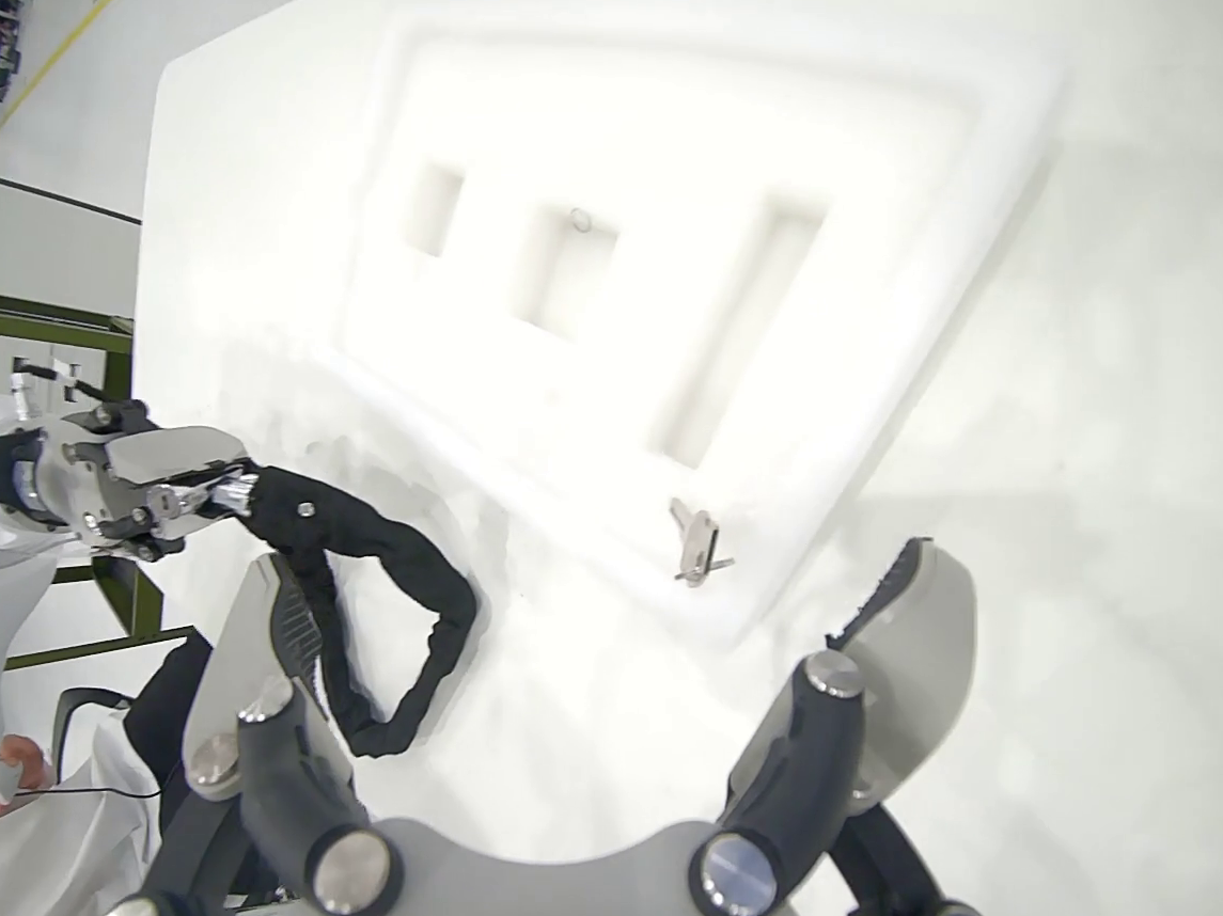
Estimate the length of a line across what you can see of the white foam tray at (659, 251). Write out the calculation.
Actual size ≈ 20.6 cm
Opposite edges: (491, 494), (757, 8)
Size in the image = √((757 − 491)² + (494 − 8)²) = 554 px
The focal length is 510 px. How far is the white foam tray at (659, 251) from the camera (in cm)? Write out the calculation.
Distance from the camera = focal length × actual size / size in the image = 510 × 20.6 / 554 = 19.0 cm
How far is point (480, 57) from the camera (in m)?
0.229
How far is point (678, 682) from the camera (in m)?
0.244
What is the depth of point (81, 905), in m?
0.656
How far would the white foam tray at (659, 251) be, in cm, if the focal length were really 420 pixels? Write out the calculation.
Distance from the camera = focal length × actual size / size in the image = 420 × 20.6 / 554 = 15.6 cm
